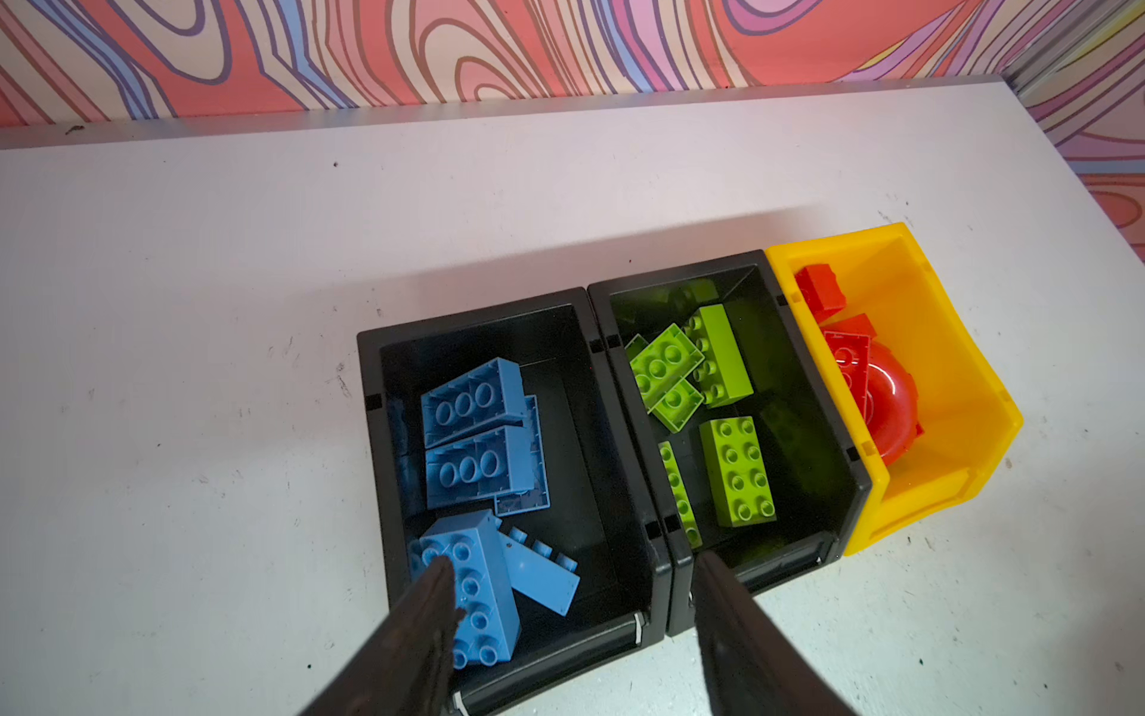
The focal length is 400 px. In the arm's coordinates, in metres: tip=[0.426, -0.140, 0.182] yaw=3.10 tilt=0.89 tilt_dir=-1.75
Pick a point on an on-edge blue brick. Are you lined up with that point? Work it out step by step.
On-edge blue brick: at (479, 401)
Where the gripper would land if lowered straight down: (531, 558)
Offset right in the picture ≈ -0.034 m
Offset up in the picture ≈ 0.077 m
Picture right, in the arm's axes = (cos(yaw), sin(yaw)) = (cos(3.10), sin(3.10)) = (-0.999, 0.042)
Picture up, in the arm's axes = (-sin(yaw), cos(yaw)) = (-0.042, -0.999)
Move = offset right · picture right + offset up · picture up = -0.034 · (-0.999, 0.042) + 0.077 · (-0.042, -0.999) = (0.031, -0.078) m
Target = tip + move = (0.426, -0.140) + (0.031, -0.078) = (0.457, -0.218) m
Length of the move = √(0.031² + (-0.078)²) = 0.084 m
Lined up (within 0.02 m)? 0.084 ≥ 0.02, so no
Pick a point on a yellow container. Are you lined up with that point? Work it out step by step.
Yellow container: at (888, 281)
Where the gripper would land if lowered straight down: (531, 558)
Offset right in the picture ≈ 0.253 m
Offset up in the picture ≈ 0.170 m
Picture right, in the arm's axes = (cos(yaw), sin(yaw)) = (cos(3.10), sin(3.10)) = (-0.999, 0.042)
Picture up, in the arm's axes = (-sin(yaw), cos(yaw)) = (-0.042, -0.999)
Move = offset right · picture right + offset up · picture up = 0.253 · (-0.999, 0.042) + 0.170 · (-0.042, -0.999) = (-0.260, -0.159) m
Target = tip + move = (0.426, -0.140) + (-0.260, -0.159) = (0.166, -0.299) m
Length of the move = √((-0.260)² + (-0.159)²) = 0.305 m
Lined up (within 0.02 m)? 0.305 ≥ 0.02, so no
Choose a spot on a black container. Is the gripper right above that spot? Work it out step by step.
Black container: at (817, 473)
Where the gripper would land if lowered straight down: (531, 558)
Offset right in the picture ≈ 0.166 m
Offset up in the picture ≈ 0.042 m
Picture right, in the arm's axes = (cos(yaw), sin(yaw)) = (cos(3.10), sin(3.10)) = (-0.999, 0.042)
Picture up, in the arm's axes = (-sin(yaw), cos(yaw)) = (-0.042, -0.999)
Move = offset right · picture right + offset up · picture up = 0.166 · (-0.999, 0.042) + 0.042 · (-0.042, -0.999) = (-0.168, -0.035) m
Target = tip + move = (0.426, -0.140) + (-0.168, -0.035) = (0.258, -0.175) m
Length of the move = √((-0.168)² + (-0.035)²) = 0.172 m
Lined up (within 0.02 m)? 0.172 ≥ 0.02, so no
